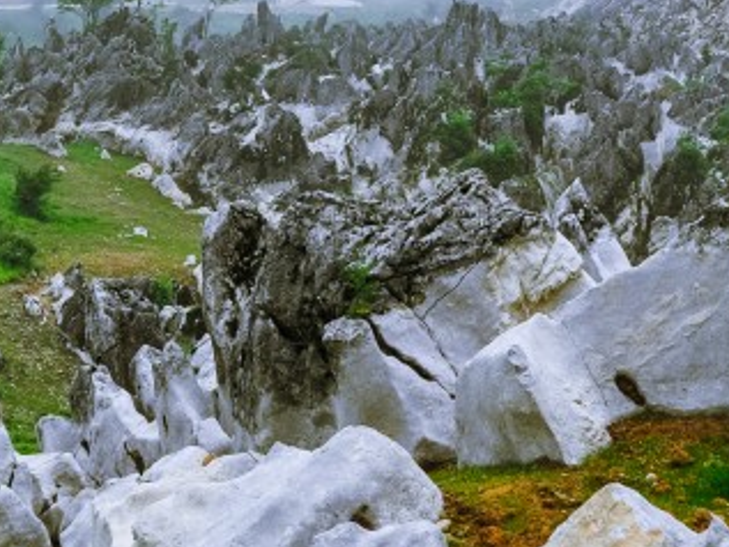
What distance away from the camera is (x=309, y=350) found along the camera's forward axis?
21072mm

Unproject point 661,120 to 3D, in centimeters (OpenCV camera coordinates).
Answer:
(2134, -1108, 7957)

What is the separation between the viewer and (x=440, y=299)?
21.3 metres

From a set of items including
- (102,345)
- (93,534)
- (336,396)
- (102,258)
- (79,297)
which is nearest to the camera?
(93,534)

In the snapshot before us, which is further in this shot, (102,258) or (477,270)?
(102,258)

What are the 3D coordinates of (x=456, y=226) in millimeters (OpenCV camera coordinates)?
(1815, -954, 21956)

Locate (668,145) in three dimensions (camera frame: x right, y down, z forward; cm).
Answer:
(2103, -892, 7680)

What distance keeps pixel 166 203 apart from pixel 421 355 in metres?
58.2

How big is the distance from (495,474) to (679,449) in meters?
2.62

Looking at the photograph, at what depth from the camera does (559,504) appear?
14.5 metres

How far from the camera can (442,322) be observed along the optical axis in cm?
2117

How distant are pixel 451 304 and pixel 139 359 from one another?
1145cm

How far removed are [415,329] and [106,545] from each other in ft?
27.6

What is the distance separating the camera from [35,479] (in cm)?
2245

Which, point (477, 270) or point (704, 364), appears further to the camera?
point (477, 270)

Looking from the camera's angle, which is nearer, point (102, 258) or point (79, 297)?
point (79, 297)

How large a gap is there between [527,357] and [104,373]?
17240 millimetres

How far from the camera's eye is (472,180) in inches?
925

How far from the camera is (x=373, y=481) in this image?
13088 millimetres

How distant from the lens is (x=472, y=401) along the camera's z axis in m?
17.5

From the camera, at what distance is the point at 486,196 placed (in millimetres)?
22951

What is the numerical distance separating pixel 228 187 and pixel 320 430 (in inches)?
2234

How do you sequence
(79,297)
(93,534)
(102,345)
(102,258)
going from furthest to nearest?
(102,258)
(79,297)
(102,345)
(93,534)
